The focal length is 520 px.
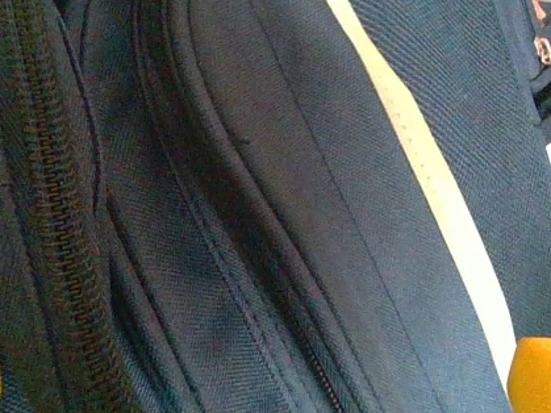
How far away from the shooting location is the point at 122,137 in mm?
113

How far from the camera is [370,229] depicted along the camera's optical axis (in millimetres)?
140

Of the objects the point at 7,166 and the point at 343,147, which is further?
the point at 343,147

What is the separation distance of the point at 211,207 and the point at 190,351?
3.2 cm

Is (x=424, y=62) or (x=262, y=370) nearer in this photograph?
(x=262, y=370)

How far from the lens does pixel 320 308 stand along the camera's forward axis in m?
0.127

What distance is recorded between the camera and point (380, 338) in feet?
0.450

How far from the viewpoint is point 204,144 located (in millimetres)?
116

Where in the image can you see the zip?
(50, 238)

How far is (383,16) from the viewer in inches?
5.85

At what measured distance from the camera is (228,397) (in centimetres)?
12.0

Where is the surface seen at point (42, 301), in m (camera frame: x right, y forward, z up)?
(-0.038, 0.084, -0.016)

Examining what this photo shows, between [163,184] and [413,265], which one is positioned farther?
[413,265]

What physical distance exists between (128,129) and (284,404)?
0.074 meters

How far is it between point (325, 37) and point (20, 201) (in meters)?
0.086

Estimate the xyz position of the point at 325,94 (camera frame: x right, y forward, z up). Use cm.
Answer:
(1.3, 13.4, 2.9)

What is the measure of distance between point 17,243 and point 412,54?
12.2 cm

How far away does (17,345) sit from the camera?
8.9cm
